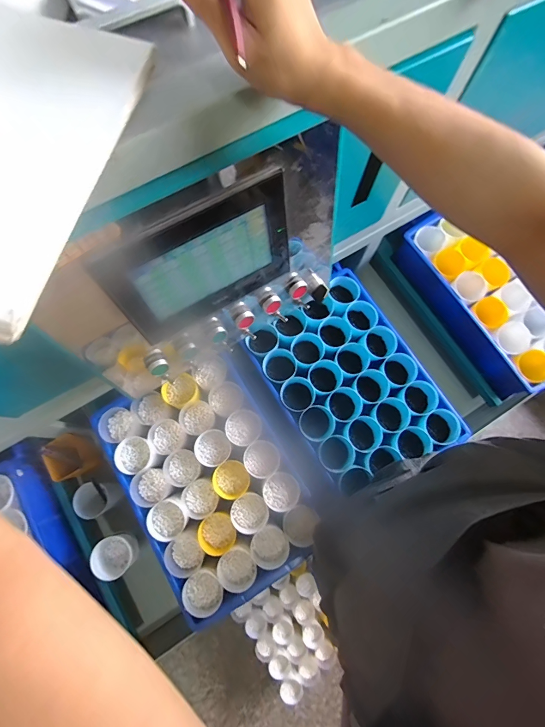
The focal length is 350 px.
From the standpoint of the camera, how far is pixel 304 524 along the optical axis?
626 millimetres

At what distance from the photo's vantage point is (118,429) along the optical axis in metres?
0.645

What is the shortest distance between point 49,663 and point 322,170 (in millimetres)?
416

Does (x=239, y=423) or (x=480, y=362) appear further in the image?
(x=480, y=362)

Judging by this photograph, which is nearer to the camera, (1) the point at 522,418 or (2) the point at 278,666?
(2) the point at 278,666

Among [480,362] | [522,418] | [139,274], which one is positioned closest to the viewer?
[139,274]

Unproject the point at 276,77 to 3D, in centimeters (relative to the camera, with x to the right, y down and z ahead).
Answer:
(0.3, -19.6, 23.8)

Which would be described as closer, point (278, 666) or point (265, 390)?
point (265, 390)

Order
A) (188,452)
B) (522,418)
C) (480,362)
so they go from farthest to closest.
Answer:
(522,418) > (480,362) > (188,452)

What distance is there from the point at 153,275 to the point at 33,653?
0.293m

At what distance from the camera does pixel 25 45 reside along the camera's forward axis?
24.3 centimetres

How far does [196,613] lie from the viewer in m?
0.555

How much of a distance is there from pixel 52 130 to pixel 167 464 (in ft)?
1.709

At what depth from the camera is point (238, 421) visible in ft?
2.120

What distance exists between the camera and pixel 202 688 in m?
1.083

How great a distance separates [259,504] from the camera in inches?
23.98

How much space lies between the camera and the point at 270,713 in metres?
1.097

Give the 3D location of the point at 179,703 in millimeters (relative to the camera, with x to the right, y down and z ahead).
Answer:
(-40, 148, 151)

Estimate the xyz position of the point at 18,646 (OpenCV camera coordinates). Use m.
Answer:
(-0.099, 0.110, 0.135)

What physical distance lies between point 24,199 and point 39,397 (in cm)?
37.3

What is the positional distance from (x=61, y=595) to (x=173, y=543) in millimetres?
481

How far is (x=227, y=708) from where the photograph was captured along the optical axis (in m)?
1.091

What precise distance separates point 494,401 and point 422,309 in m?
0.248
